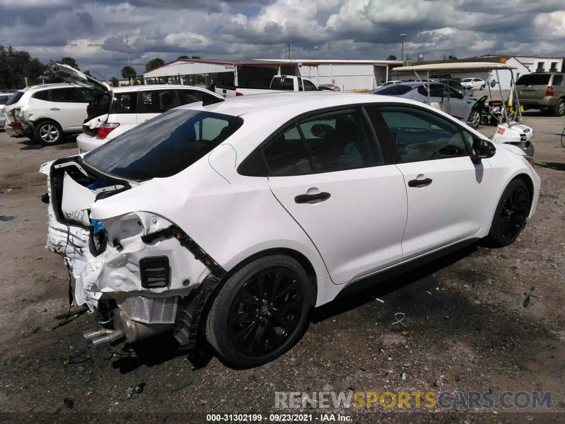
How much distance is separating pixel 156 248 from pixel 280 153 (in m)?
1.02

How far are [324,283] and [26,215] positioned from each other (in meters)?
5.04

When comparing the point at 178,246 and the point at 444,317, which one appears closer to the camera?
the point at 178,246

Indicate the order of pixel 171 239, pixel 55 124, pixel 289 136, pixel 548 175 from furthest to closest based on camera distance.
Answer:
pixel 55 124 > pixel 548 175 > pixel 289 136 > pixel 171 239

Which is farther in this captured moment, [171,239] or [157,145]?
[157,145]

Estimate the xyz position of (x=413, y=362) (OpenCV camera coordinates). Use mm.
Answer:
(888, 1019, 2906)

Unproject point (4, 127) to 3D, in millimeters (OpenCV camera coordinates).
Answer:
(-10316, -3137, 15945)

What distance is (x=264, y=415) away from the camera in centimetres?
251

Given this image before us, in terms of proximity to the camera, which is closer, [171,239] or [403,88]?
[171,239]

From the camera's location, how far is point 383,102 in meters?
3.42

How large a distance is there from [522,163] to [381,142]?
2044 millimetres

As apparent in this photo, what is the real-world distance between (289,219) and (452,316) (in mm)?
1694

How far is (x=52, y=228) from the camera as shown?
9.65 feet

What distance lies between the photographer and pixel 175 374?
284cm

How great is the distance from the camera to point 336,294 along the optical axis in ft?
10.4

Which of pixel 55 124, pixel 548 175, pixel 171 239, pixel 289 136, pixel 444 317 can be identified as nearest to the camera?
pixel 171 239

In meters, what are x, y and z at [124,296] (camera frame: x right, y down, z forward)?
(-0.91, 0.49, 2.47)

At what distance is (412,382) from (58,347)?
2.49 metres

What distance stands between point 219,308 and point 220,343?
0.25 m

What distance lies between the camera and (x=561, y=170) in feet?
27.1

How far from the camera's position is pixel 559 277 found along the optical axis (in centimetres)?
402

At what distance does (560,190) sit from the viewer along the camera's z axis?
271 inches

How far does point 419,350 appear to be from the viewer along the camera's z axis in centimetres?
303
